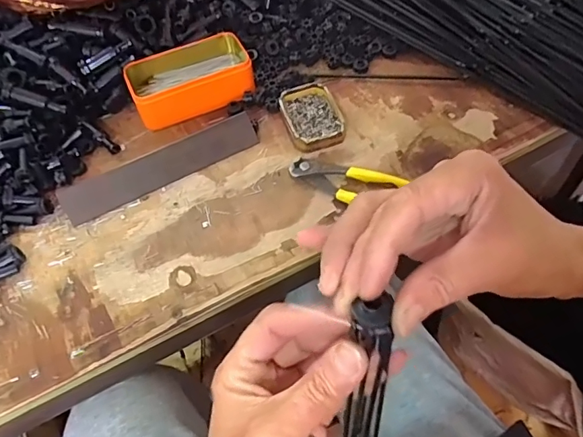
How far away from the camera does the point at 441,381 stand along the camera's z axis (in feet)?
1.498

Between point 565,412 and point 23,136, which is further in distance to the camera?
point 565,412

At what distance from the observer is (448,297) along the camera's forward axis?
206 millimetres

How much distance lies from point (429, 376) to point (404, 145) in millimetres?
243

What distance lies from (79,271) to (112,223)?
0.190 ft

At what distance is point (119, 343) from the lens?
415 millimetres

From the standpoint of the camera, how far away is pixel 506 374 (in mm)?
750

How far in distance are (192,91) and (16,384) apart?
0.345m

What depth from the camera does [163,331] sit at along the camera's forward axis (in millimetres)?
422

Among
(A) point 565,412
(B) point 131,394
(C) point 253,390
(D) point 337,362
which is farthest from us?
(A) point 565,412

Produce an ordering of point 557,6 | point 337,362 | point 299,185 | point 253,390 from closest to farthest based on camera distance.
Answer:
1. point 337,362
2. point 253,390
3. point 299,185
4. point 557,6

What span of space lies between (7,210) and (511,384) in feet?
2.472

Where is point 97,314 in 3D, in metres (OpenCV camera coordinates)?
(-0.177, 0.088, 0.430)

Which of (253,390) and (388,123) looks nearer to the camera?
(253,390)

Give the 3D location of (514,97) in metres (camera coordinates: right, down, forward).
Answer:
(0.254, -0.138, 0.536)

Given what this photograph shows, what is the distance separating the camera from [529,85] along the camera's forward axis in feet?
1.727

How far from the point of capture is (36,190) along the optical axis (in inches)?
19.83

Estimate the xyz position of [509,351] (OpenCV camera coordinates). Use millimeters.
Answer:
(331, 203, 715)

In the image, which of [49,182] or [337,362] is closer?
[337,362]

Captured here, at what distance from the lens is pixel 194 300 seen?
433 mm

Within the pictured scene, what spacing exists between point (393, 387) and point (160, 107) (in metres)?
0.392

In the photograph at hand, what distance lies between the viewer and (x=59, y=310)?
434mm

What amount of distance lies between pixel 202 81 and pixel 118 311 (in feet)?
0.908
